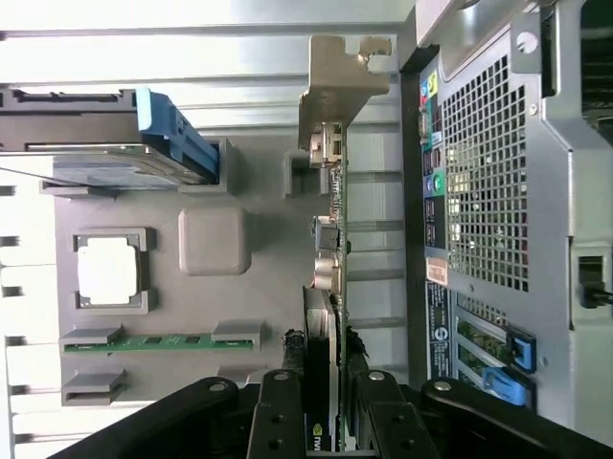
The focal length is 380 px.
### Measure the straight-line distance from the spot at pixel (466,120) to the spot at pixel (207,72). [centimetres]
They're about 20.1 cm apart.

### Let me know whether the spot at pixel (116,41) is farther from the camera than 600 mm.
no

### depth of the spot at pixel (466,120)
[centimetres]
Close to 22.0 cm.

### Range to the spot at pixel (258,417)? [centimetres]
8.3 cm or so.

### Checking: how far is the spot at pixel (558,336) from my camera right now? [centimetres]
The camera is 15.0 cm from the spot at pixel (558,336).

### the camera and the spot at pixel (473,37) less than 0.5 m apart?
yes

